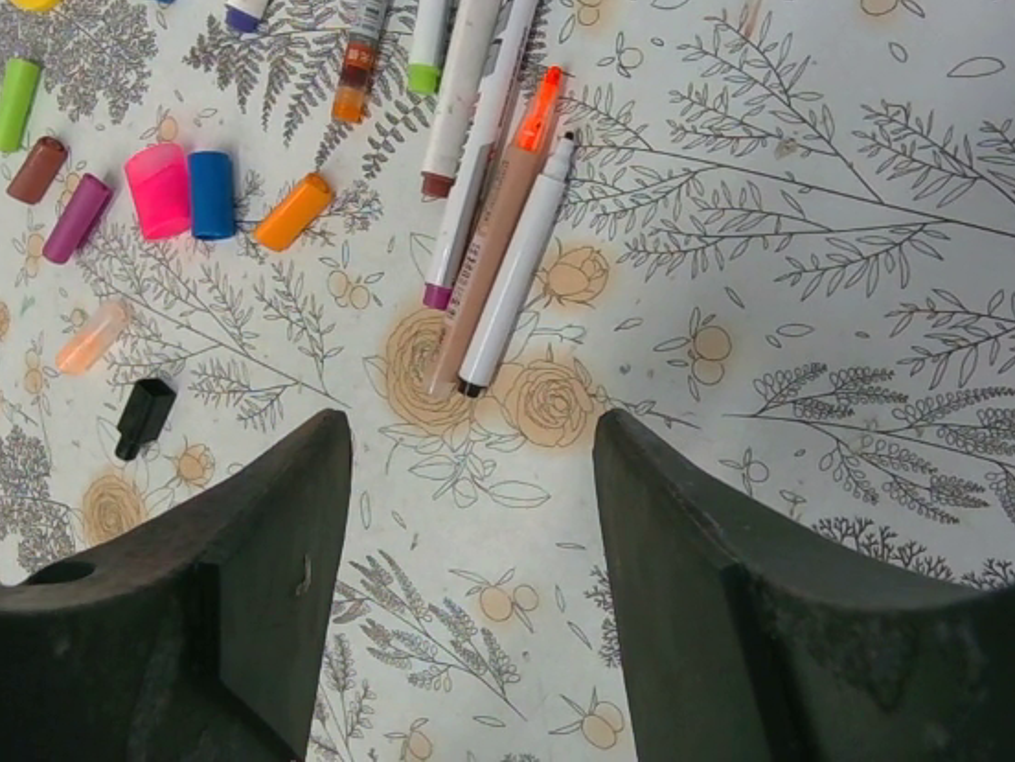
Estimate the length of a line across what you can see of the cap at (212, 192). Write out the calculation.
Actual size ≈ 3.3 cm
Edges: (210, 151), (215, 239)
Apparent size = √((215 - 210)² + (239 - 151)²) = 88 px
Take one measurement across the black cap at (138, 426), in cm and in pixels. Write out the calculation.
Actual size ≈ 3.7 cm
Edges: (124, 461), (160, 378)
Apparent size = √((160 - 124)² + (461 - 378)²) = 90 px
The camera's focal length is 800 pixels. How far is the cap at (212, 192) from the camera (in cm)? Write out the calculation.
Distance from the camera = focal length × actual size / apparent size = 800 × 3.3 / 88 = 30.0 cm
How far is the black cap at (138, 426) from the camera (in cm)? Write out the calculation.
Distance from the camera = focal length × actual size / apparent size = 800 × 3.7 / 90 = 32.9 cm
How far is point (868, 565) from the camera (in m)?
0.079
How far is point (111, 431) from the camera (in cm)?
33.4
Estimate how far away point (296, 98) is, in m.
0.286
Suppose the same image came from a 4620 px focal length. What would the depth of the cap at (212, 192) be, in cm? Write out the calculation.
Distance from the camera = focal length × actual size / apparent size = 4620 × 3.3 / 88 = 173.2 cm
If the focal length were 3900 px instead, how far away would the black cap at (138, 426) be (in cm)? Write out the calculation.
Distance from the camera = focal length × actual size / apparent size = 3900 × 3.7 / 90 = 160.3 cm
